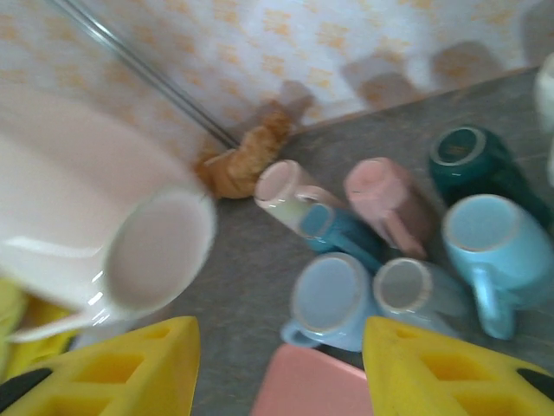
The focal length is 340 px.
> From the camera's view, if the gripper moved a little rightward, would the space between it and the pale blue mug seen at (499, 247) get larger or smaller?
Smaller
> Suppose the gripper picks items starting from the bottom of the frame and working up. Which of the pale blue mug or the handle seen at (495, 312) does it pick first?
The handle
> Would a gripper starting at the left edge of the image have less or more risk of hitting the pale blue mug than one at the right edge?
Less
